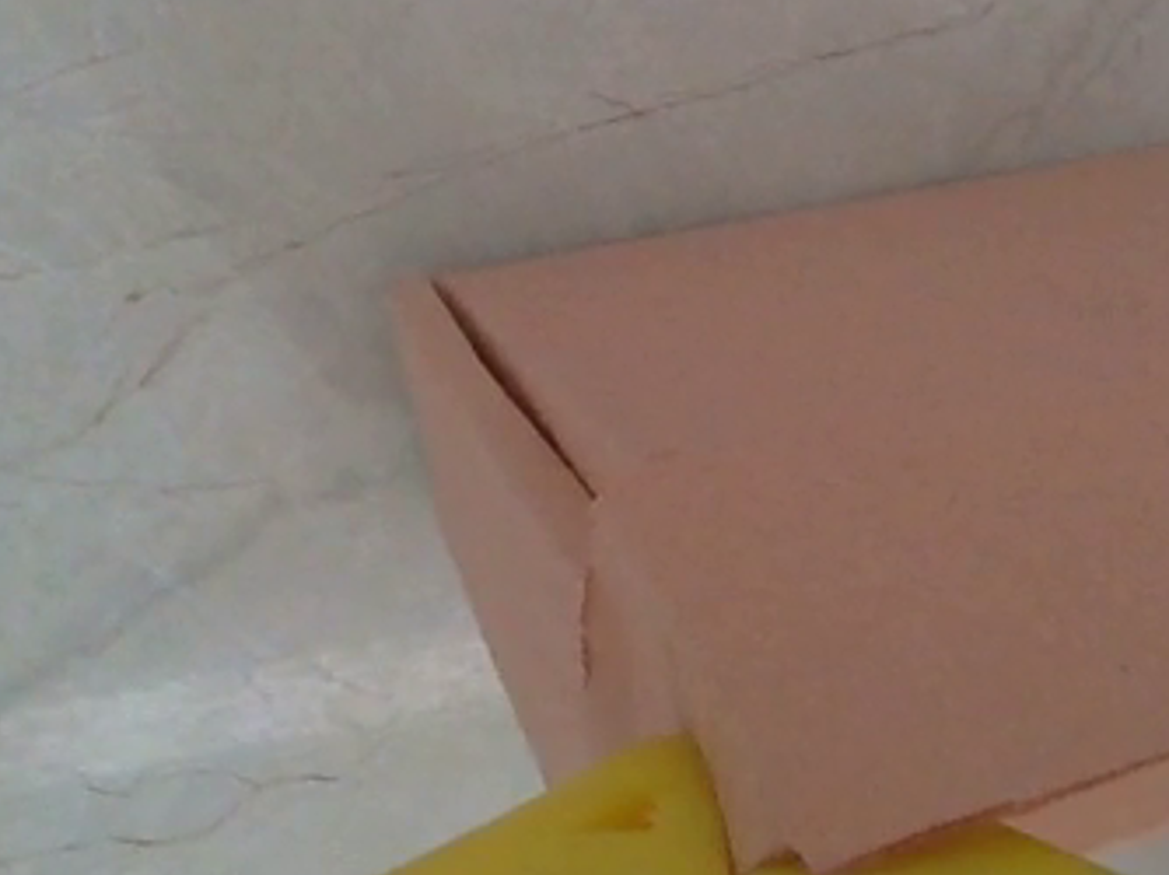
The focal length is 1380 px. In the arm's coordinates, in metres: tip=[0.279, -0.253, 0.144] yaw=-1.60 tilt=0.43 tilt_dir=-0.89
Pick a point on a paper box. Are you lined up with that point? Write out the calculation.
Paper box: pixel (1111, 495)
Where the gripper would land: (455, 395)
Offset right in the image ≈ 0.028 m
Offset up in the image ≈ 0.019 m, after correcting for the viewing angle (in raw pixels, the point is below the landing spot)
Image right, in the arm's axes = (cos(yaw), sin(yaw)) = (cos(-1.60), sin(-1.60)) = (-0.029, -1.000)
Image up, in the arm's axes = (-sin(yaw), cos(yaw)) = (1.000, -0.029)
Move = offset right · image right + offset up · image up = 0.028 · (-0.029, -1.000) + 0.019 · (1.000, -0.029) = (0.018, -0.029) m
Goal = tip + move = (0.279, -0.253) + (0.018, -0.029) = (0.297, -0.282) m
Length of the move = √(0.018² + (-0.029)²) = 0.034 m
Lined up (within 0.02 m)? 0.034 ≥ 0.02, so no
